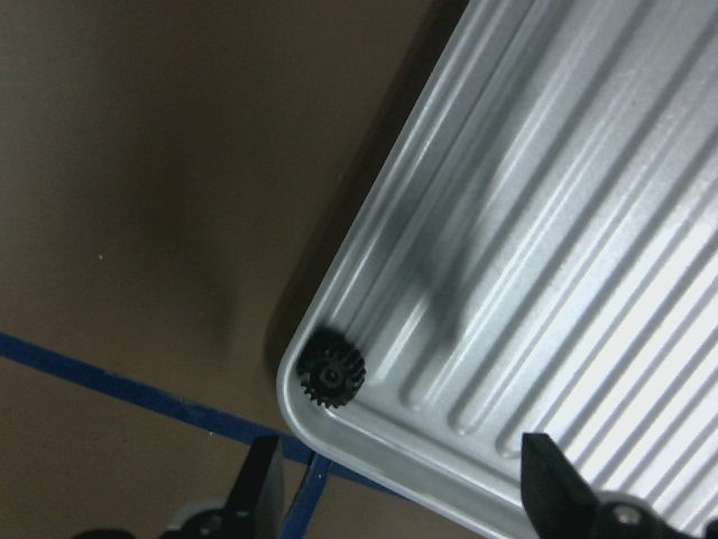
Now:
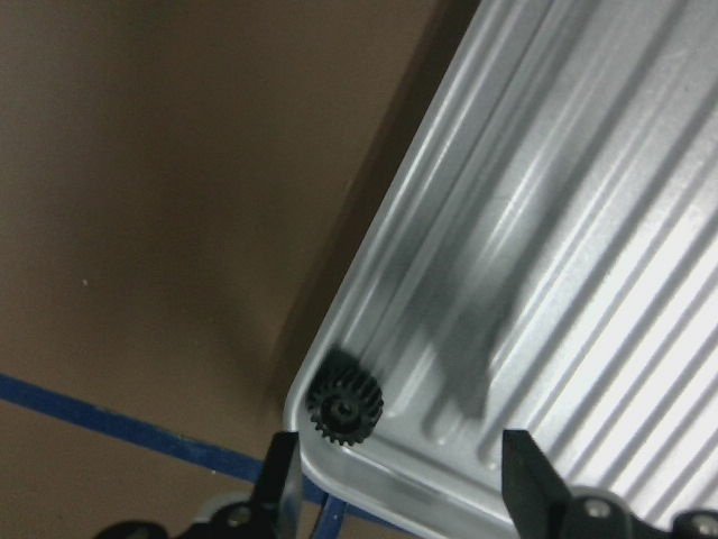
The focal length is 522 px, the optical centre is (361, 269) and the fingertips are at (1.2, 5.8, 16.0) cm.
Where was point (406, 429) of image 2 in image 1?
[385, 396]
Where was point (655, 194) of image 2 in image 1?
[605, 194]
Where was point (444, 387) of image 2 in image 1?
[420, 359]
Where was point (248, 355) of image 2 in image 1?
[246, 326]
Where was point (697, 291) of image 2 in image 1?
[641, 279]
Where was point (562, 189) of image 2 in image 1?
[525, 186]
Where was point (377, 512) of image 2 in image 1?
[357, 469]
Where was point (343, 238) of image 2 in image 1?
[335, 223]
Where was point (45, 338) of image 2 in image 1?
[61, 307]
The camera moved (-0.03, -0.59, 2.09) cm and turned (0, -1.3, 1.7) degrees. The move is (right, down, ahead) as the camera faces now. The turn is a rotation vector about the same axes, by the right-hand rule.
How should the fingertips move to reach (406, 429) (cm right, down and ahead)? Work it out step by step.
Match in image 1: (385, 396)
Lens distortion: small
Without the rotation = (385, 396) rotated by (0, 1.3, -1.7) degrees = (401, 395)
Shift in y = 395 - 429 = -34 px
Pixels from centre = 395 - 269 = 126 px
Depth = (focal length * move down - pixels from centre * move ahead) / shift = (522 * (-0.59) - 126 * 2.09) / (-34) = (-307.98 - 263.34) / (-34) = -571.32 / (-34) = 16.8 cm
Right of the camera = (x - centre x) * depth / focal length = (406 - 361) * 16.8 / 522 = 1.4 cm
Down from the camera = (y - centre y) * depth / focal length = (429 - 269) * 16.8 / 522 = 5.1 cm
From the fingertips = (right, down, depth) - fingertips = (1.4, 5.1, 16.8) - (1.2, 5.8, 16.0) = (0.2, -0.7, 0.8) cm
Between the fingers? maybe
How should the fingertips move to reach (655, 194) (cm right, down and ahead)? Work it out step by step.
Match in image 1: (605, 194)
Lens distortion: small
Without the rotation = (605, 194) rotated by (0, 1.3, -1.7) degrees = (617, 186)
Shift in x = 617 - 655 = -38 px
Pixels from centre = 617 - 361 = 256 px
Depth = (focal length * move right - pixels from centre * move ahead) / shift = (522 * (-0.03) - 256 * 2.09) / (-38) = (-15.66 - 535.04) / (-38) = -550.7 / (-38) = 14.5 cm
Right of the camera = (x - centre x) * depth / focal length = (655 - 361) * 14.5 / 522 = 8.2 cm
Down from the camera = (y - centre y) * depth / focal length = (194 - 269) * 14.5 / 522 = -2.1 cm
From the fingertips = (right, down, depth) - fingertips = (8.2, -2.1, 14.5) - (1.2, 5.8, 16.0) = (7.0, -7.9, -1.5) cm
Between the fingers? no
